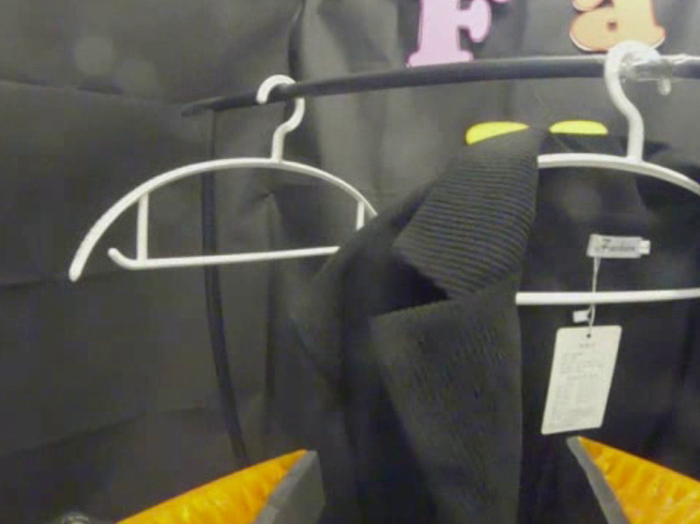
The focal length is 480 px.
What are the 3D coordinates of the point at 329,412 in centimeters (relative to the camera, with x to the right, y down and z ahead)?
(-1.5, 9.9, 25.9)

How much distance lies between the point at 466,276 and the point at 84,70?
0.965 metres

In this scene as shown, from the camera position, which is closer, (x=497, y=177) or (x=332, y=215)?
(x=497, y=177)

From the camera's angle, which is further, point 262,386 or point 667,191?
point 262,386

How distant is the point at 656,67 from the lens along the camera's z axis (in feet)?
0.775

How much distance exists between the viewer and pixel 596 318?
29.4 cm

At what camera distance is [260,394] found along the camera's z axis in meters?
1.245

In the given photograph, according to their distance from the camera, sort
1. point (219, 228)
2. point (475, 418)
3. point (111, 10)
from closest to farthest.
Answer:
point (475, 418) → point (111, 10) → point (219, 228)

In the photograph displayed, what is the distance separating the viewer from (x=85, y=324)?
0.868 meters

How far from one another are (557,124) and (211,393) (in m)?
1.159

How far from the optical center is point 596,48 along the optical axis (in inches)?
36.48

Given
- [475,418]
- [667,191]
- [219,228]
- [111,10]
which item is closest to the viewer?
[475,418]

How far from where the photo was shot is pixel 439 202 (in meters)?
0.219

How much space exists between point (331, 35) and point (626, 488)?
1.410 metres

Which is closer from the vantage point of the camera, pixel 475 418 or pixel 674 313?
pixel 475 418

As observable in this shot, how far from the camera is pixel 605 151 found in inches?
11.05

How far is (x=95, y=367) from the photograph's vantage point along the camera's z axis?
34.97 inches

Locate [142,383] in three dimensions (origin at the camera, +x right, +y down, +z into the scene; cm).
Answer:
(-49.1, 32.5, 98.4)

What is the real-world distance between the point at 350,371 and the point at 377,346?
49 millimetres

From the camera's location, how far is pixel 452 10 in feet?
3.535

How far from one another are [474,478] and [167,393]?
1.019m

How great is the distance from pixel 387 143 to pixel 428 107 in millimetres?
151

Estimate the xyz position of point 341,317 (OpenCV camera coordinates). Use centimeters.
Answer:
(-0.5, 3.3, 23.9)
